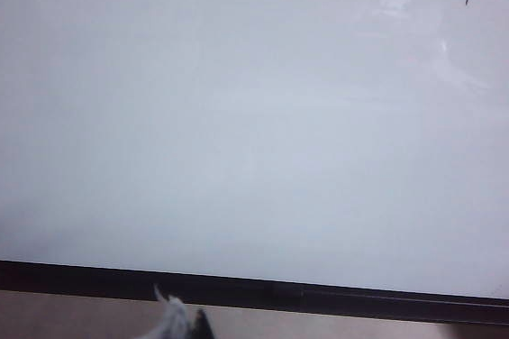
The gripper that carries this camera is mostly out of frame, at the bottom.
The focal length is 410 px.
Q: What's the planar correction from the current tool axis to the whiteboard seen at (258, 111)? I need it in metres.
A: Right by 0.033 meters, down by 0.055 meters.
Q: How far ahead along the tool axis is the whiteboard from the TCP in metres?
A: 0.270 meters.
